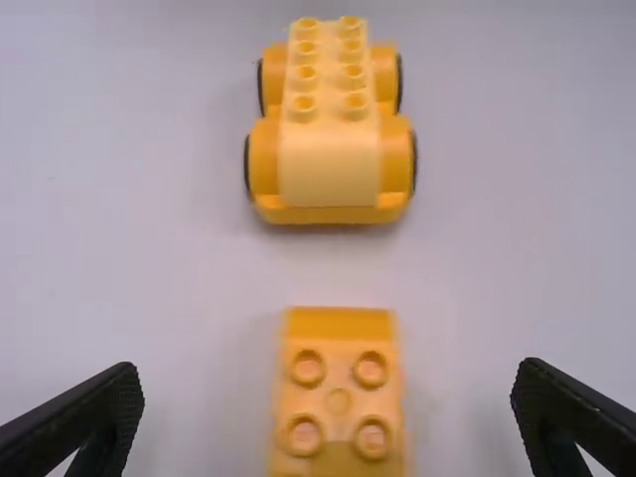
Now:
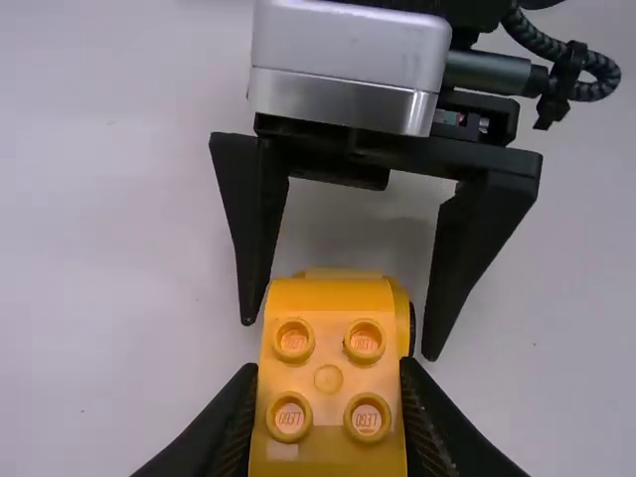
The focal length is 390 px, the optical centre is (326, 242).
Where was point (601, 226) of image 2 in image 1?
[543, 23]
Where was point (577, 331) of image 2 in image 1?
[522, 93]
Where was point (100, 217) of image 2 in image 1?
[49, 45]
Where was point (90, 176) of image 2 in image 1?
[36, 17]
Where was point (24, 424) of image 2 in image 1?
out of view
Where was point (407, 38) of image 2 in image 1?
out of view
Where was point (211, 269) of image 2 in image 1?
[166, 74]
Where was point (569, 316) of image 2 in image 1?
[515, 84]
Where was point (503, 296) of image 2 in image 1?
[452, 74]
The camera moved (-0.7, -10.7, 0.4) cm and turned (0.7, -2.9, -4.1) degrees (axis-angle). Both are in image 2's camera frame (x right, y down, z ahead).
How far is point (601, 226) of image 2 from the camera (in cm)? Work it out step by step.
Match in image 1: (543, 23)
Lens distortion: small
Corrected for the turn = (543, 23) rotated by (-0.7, 2.9, 4.1) degrees = (584, 40)
Shift in y = 40 - 226 = -186 px
Pixels from centre = 40 - 242 = -202 px
Depth = (focal length * move down - pixels from centre * move ahead) / shift = (390 * (-10.7) - (-202) * 0.4) / (-186) = (-4173 - (-80.8)) / (-186) = -4092.2 / (-186) = 22.0 cm
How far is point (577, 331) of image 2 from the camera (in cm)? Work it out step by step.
Match in image 1: (522, 93)
Lens distortion: small
Corrected for the turn = (522, 93) rotated by (-0.7, 2.9, 4.1) degrees = (557, 110)
Shift in y = 110 - 331 = -221 px
Pixels from centre = 110 - 242 = -132 px
Depth = (focal length * move down - pixels from centre * move ahead) / shift = (390 * (-10.7) - (-132) * 0.4) / (-221) = (-4173 - (-52.8)) / (-221) = -4120.2 / (-221) = 18.6 cm
